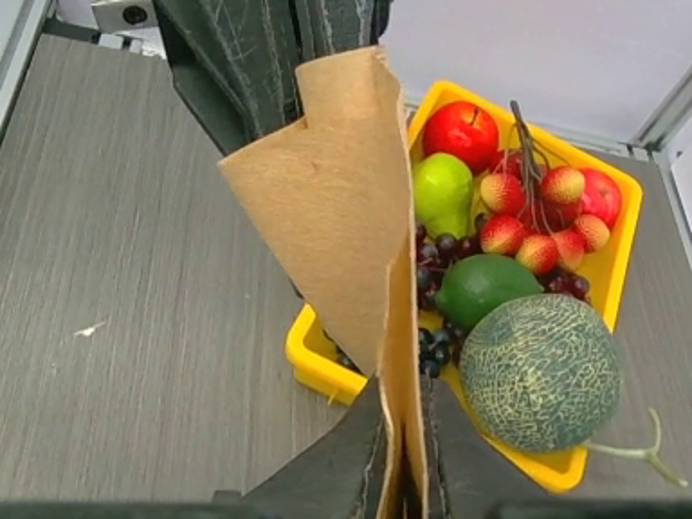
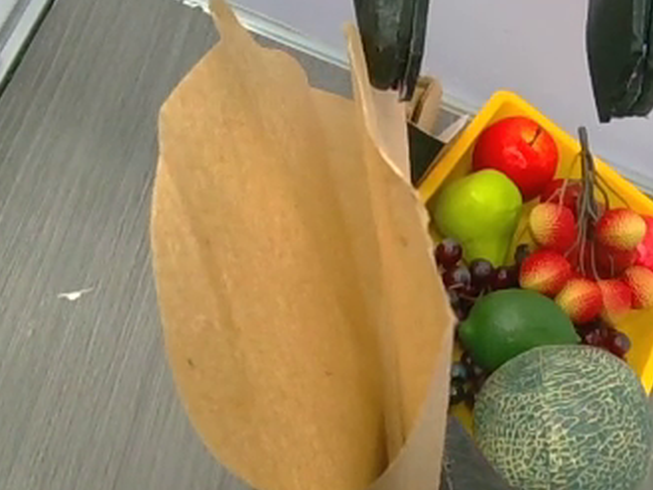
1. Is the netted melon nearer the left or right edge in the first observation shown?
Right
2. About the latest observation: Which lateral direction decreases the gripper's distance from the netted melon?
Right
